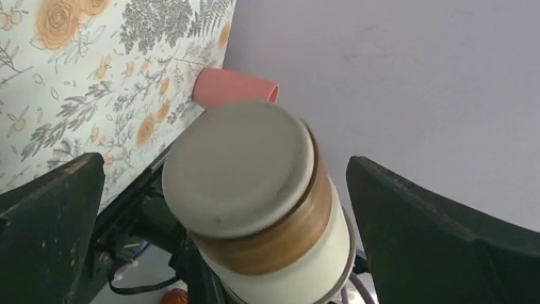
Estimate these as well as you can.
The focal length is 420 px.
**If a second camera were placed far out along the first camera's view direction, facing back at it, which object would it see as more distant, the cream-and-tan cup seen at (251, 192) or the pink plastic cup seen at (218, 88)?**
the cream-and-tan cup

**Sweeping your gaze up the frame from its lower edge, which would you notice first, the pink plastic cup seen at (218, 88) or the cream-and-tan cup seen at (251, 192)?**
the cream-and-tan cup

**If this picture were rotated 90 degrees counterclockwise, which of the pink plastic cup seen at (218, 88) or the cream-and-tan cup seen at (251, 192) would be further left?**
the pink plastic cup

